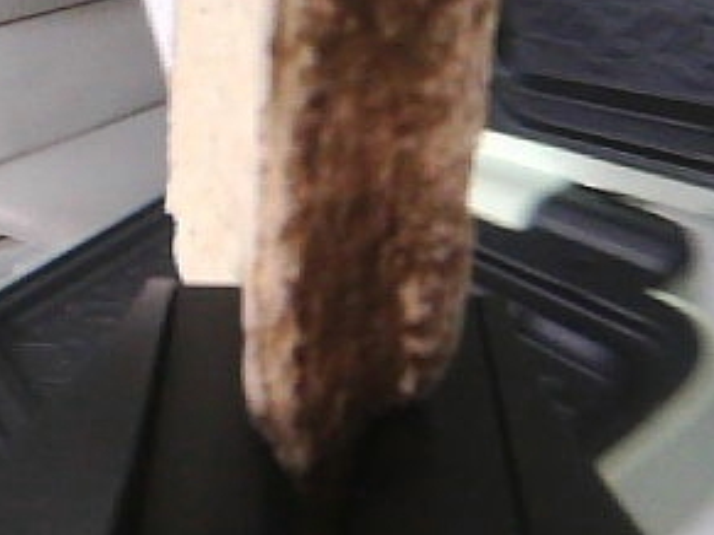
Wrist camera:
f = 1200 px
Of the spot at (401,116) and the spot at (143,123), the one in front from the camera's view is the spot at (401,116).
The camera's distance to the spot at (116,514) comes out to 8.1 cm.
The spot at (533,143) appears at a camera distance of 33.9 cm.
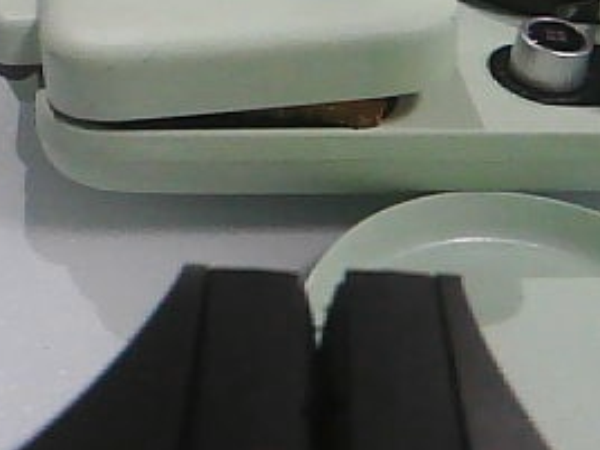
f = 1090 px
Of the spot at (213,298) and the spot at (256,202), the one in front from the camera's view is the spot at (213,298).
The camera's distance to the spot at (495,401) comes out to 9.5 cm.
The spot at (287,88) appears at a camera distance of 40.6 cm.
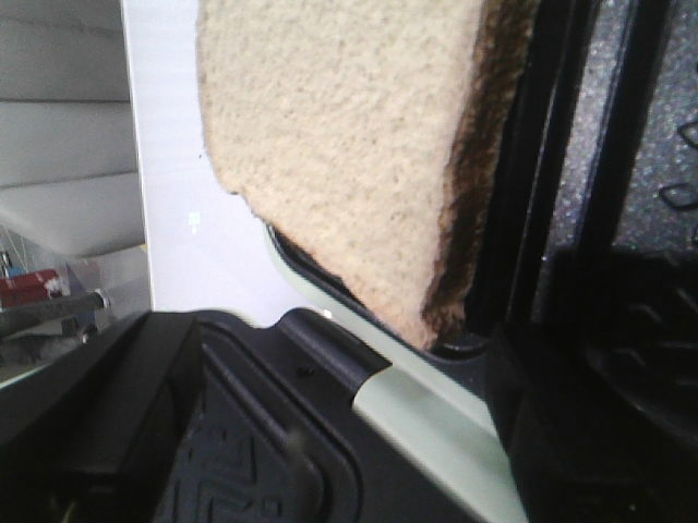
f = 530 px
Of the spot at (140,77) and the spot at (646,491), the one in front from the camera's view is the spot at (646,491).
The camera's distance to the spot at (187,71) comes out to 39.6 cm.
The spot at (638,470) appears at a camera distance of 7.1 cm.
